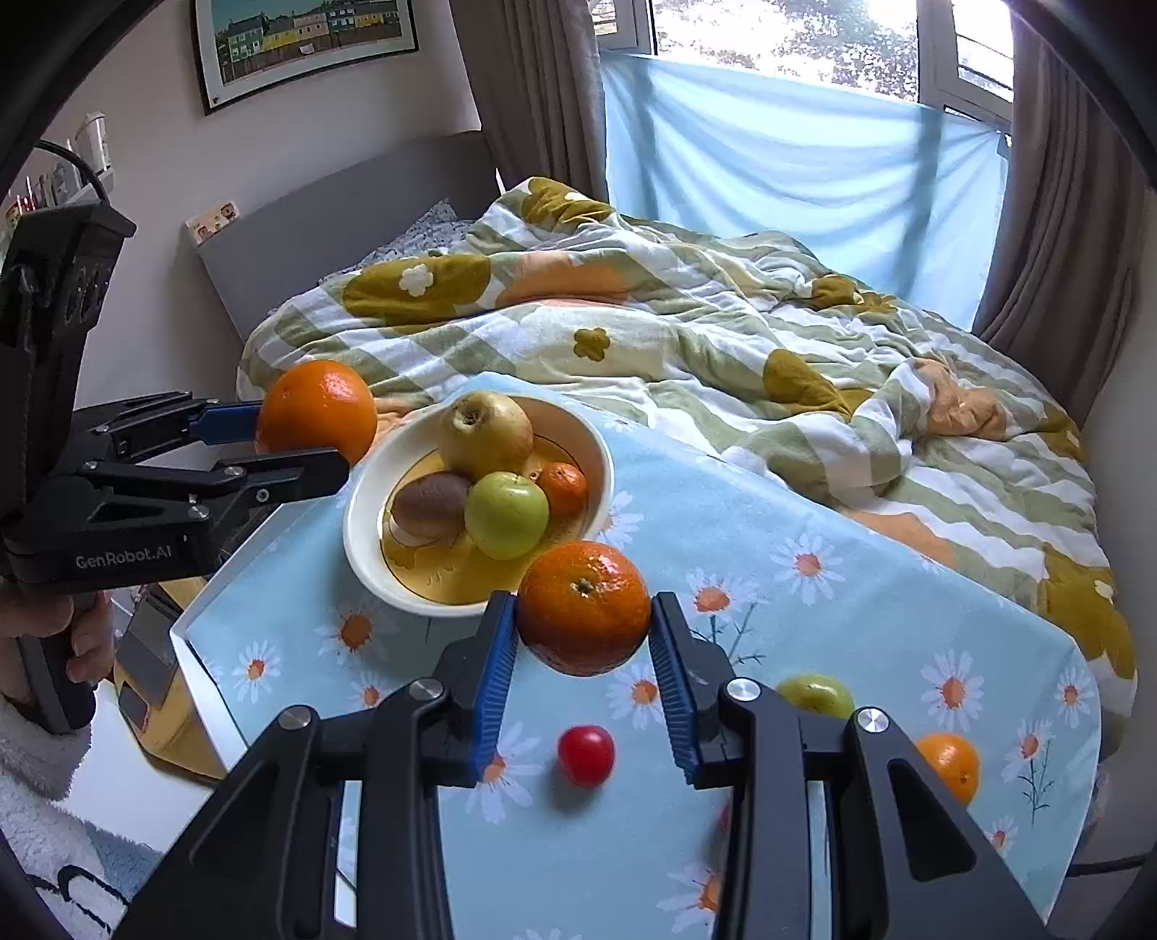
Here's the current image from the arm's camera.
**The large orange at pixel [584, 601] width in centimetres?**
About 3.4 centimeters.

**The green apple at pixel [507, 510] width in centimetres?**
About 5.3 centimeters.

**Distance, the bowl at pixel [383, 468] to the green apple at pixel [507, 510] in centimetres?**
About 14.2 centimeters.

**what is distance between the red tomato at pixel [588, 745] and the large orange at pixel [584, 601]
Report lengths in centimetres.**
About 13.6 centimeters.

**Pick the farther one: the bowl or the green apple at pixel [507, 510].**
The bowl.

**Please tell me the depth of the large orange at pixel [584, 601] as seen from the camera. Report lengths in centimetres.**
About 10.5 centimeters.

